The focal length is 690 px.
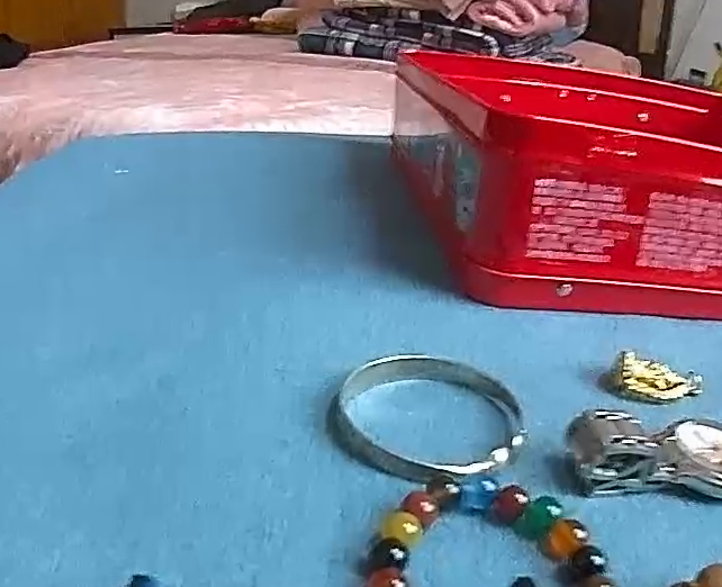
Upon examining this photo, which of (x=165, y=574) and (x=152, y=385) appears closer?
(x=165, y=574)

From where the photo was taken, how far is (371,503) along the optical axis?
145 mm

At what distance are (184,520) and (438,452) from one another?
6.3cm

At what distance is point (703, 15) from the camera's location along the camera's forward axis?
6.899ft

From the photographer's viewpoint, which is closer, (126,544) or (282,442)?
(126,544)

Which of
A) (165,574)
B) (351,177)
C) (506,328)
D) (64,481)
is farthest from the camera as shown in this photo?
(351,177)

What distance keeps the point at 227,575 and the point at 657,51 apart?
98.22 inches

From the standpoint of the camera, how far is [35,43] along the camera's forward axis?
3.13 m

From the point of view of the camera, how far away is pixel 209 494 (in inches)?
5.69

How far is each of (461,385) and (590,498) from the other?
54 millimetres

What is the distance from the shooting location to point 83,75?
4.002ft

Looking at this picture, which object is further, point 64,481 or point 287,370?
point 287,370

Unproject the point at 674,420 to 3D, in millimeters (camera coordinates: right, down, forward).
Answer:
(92, 34, 186)

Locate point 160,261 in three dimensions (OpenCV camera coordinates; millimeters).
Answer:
(-78, -14, 264)

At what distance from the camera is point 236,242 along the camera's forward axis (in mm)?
284

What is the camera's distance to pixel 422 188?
329 mm

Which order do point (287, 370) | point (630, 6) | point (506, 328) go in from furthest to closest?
point (630, 6)
point (506, 328)
point (287, 370)

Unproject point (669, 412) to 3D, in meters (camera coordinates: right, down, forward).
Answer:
(0.092, 0.032, 0.190)

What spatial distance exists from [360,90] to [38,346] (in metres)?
0.94

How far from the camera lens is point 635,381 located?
19.6 cm

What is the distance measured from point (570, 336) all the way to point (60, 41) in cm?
371.7

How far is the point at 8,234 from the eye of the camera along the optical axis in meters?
0.29

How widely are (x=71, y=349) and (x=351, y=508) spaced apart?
0.354 ft
